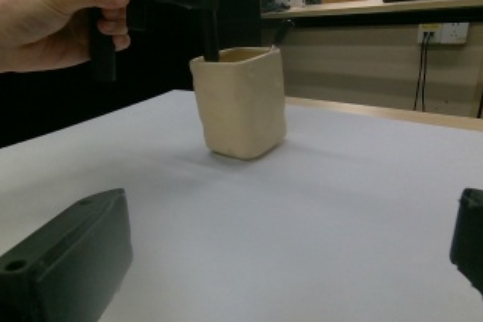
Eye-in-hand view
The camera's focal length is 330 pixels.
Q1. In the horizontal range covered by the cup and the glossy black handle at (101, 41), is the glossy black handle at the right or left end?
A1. Left

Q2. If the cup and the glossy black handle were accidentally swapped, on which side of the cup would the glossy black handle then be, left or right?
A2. Right

